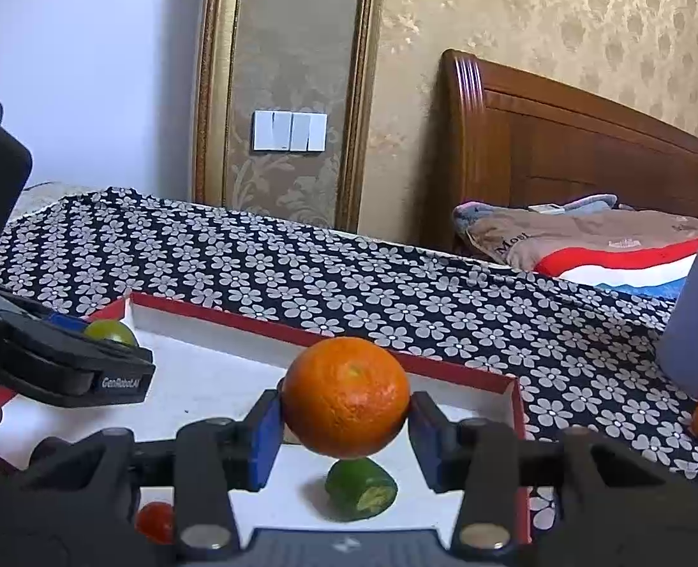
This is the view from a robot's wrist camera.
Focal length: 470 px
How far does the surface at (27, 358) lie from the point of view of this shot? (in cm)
Maybe 13 centimeters.
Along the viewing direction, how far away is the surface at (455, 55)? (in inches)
It's about 45 inches away.
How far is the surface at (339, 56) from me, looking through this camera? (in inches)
Maybe 41 inches.
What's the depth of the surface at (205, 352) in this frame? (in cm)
Roughly 37 centimeters from the viewpoint.
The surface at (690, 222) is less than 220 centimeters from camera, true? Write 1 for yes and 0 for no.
1
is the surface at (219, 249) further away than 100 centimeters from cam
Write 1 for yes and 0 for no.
0
